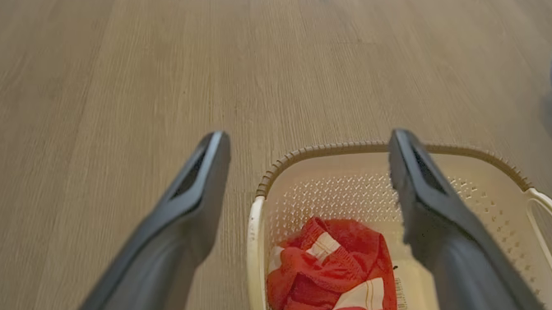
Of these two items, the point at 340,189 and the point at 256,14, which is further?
the point at 256,14

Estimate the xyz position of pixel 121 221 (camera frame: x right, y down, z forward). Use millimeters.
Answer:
(-194, 81, 551)

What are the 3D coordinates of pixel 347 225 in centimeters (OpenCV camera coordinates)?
(8.9, 8.7, 51.5)

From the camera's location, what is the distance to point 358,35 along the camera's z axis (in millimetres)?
776

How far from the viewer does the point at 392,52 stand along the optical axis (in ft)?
2.464

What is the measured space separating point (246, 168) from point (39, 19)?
1.673ft

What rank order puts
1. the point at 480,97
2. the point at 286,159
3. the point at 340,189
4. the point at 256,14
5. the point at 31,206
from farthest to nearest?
the point at 256,14, the point at 480,97, the point at 31,206, the point at 340,189, the point at 286,159

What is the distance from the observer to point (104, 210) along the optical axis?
22.05 inches

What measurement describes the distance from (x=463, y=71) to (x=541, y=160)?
0.217 metres

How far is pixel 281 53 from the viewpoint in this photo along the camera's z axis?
73.6cm

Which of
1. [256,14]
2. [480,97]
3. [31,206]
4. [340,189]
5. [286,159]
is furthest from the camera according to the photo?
[256,14]

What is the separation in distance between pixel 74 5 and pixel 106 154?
1.227 feet

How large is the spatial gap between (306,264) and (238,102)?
321 mm

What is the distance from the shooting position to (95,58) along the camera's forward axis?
27.95 inches

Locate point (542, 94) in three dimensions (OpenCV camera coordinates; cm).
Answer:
(50.4, -11.0, 70.1)

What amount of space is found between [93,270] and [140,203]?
9.2 centimetres

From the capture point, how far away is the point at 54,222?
0.550 m

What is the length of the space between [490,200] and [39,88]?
0.679 meters

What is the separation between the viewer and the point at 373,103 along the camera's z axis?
675 mm

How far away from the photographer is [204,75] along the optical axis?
0.700 meters

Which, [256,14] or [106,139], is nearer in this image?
[106,139]

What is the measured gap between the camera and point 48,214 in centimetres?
55.6

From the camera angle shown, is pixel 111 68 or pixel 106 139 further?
pixel 111 68
